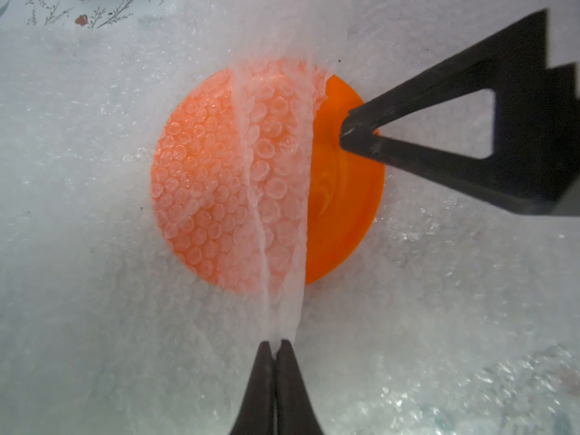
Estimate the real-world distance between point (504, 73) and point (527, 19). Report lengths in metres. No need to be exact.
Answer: 0.02
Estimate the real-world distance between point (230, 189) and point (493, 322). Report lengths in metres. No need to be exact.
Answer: 0.17
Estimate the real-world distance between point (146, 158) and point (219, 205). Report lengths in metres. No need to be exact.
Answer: 0.10
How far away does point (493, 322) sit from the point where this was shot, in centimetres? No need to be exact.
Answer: 14
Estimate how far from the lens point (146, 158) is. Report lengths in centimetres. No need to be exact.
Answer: 19
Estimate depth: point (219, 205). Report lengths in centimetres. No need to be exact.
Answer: 14
